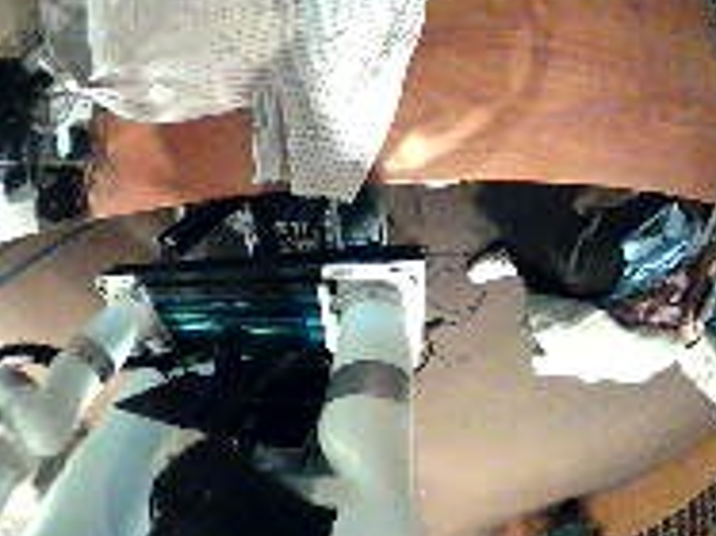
1. So is pixel (545, 369) further from the camera than 0.3 meters, would you say? Return a boolean.
True
2. For this image, determine the depth of pixel (44, 315). Report lengths in meters. A rough figure will do.
1.75
3. Estimate depth: pixel (128, 476). Report lengths in meters. A rough figure will do.
0.50
4. Which one is farther, camera-wise: pixel (434, 507) or pixel (304, 105)?
pixel (434, 507)
